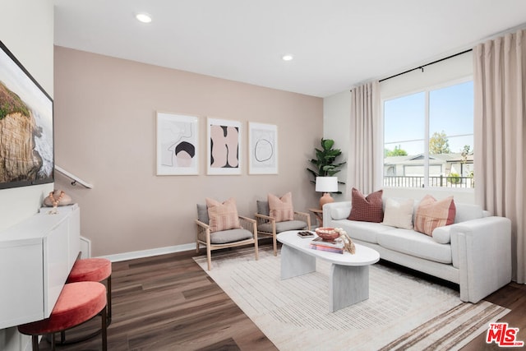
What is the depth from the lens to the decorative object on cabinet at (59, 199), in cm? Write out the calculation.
Opposite edges: (42, 202), (72, 199)
Actual size across the view ~ 23.8 cm
Size in the image = sqrt((72 - 42)**2 + (202 - 199)**2) = 30 px
Focal length ~ 270 px
Distance from the camera = focal length * actual size / size in the image = 270 * 23.8 / 30 = 214.2 cm
